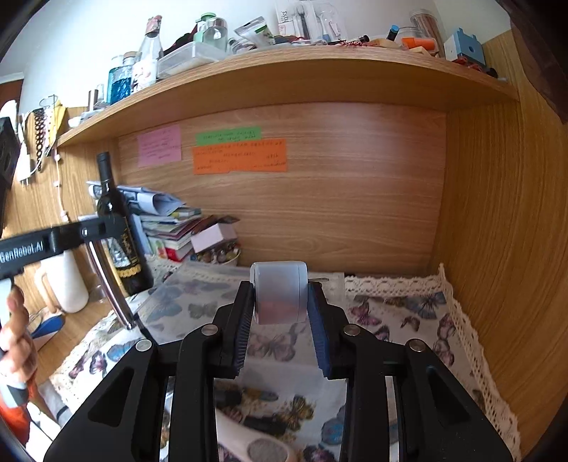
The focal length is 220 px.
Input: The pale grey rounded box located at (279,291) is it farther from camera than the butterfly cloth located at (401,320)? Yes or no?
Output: no
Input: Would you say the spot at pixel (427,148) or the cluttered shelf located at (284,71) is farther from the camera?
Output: the spot at pixel (427,148)
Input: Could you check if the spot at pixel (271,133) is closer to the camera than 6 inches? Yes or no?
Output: no
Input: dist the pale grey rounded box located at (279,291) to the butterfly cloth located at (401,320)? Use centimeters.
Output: approximately 27.1 centimeters
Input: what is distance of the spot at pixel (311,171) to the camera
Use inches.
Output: approximately 15.4 inches
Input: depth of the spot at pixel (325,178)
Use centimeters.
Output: approximately 39.1 centimeters
